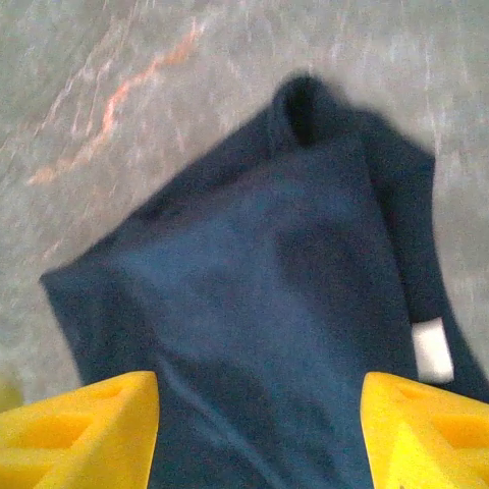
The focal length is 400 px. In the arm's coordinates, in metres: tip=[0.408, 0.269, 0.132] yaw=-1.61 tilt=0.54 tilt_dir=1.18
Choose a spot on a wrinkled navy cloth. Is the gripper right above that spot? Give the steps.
Wrinkled navy cloth: at (274, 277)
Where the gripper would land: (358, 279)
Error right in the image ≈ -0.034 m
Error up in the image ≈ -0.002 m
Image right, in the arm's axes = (cos(yaw), sin(yaw)) = (cos(-1.61), sin(-1.61)) = (-0.039, -0.999)
Image up, in the arm's axes = (-sin(yaw), cos(yaw)) = (0.999, -0.039)
Move = error right × image right + error up × image up = -0.034 × (-0.039, -0.999) + (-0.002) × (0.999, -0.039) = (-0.001, 0.034) m
Target = tip + move = (0.408, 0.269) + (-0.001, 0.034) = (0.407, 0.303) m
Length of the move = √((-0.001)² + 0.034²) = 0.034 m
Lined up (within 0.02 m)? 0.034 ≥ 0.02, so no
